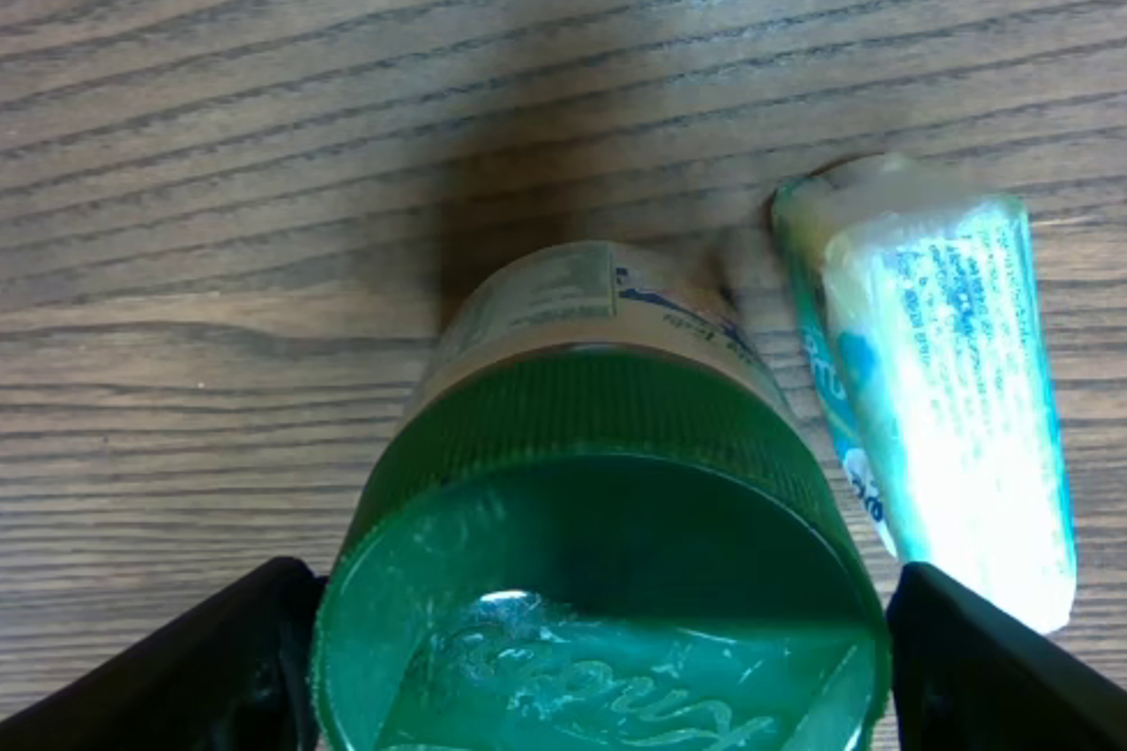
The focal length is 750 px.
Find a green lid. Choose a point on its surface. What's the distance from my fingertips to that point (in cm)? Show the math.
Where the fingertips would meet: pixel (583, 602), depth ≈ 9.5 cm
Green lid: pixel (601, 592), depth ≈ 7.7 cm
Forward = object depth - fingertip depth = 7.7 - 9.5 = -1.8 cm
Right of the fingertips ≈ 0.2 cm
Down from the fingertips ≈ -0.7 cm
Straight-line distance = √(forward² + right² + down²) = √((-1.8)² + 0.2² + (-0.7)²) = 1.9 cm
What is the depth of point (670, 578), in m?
0.077
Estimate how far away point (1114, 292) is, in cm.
15.4
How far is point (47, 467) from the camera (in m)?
0.171
